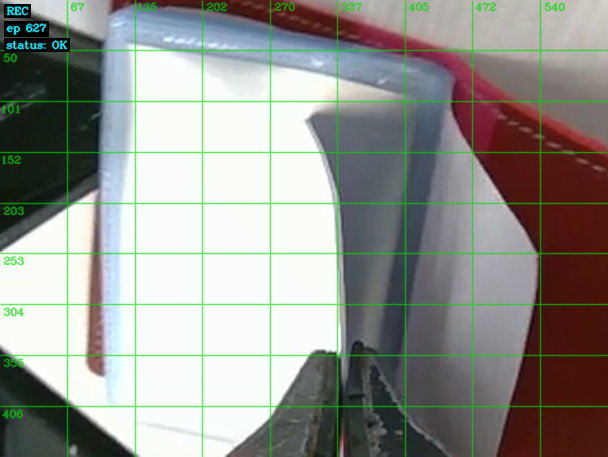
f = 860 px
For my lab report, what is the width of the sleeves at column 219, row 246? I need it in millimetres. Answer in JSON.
{"answer_mm": 68}
